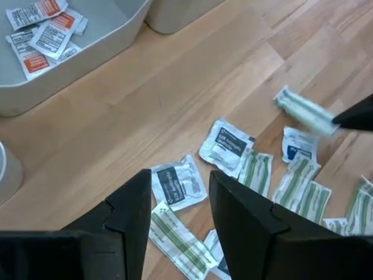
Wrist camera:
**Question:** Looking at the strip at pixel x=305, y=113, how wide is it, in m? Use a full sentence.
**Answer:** The strip at pixel x=305, y=113 is approximately 0.029 m in width.

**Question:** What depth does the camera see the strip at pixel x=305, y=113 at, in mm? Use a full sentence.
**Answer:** The camera is separated from the strip at pixel x=305, y=113 by 322 mm.

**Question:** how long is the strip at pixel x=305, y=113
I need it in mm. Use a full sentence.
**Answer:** Lengthwise, the strip at pixel x=305, y=113 comes in at around 94 mm.

